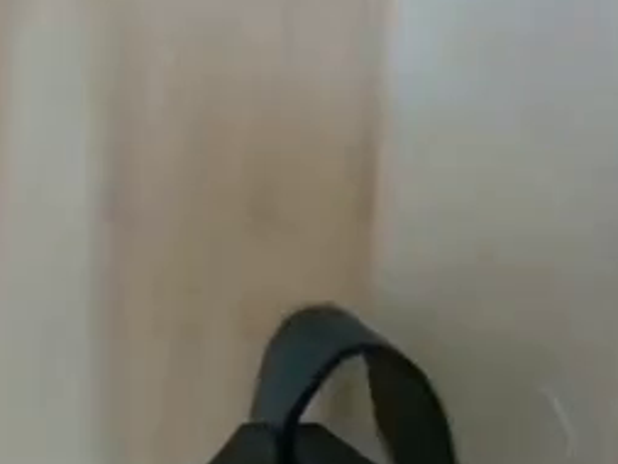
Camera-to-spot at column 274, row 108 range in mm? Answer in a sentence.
The depth of the spot at column 274, row 108 is 127 mm.
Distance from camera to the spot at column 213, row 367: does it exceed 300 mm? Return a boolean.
False
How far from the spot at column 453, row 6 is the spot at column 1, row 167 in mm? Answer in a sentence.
As the crow flies, the spot at column 1, row 167 to the spot at column 453, row 6 is 75 mm.
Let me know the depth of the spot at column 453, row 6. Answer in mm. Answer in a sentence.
Seen from the camera, the spot at column 453, row 6 lies at a depth of 128 mm.
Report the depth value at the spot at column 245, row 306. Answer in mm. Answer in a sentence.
Relative to the camera, the spot at column 245, row 306 sits at a depth of 128 mm.
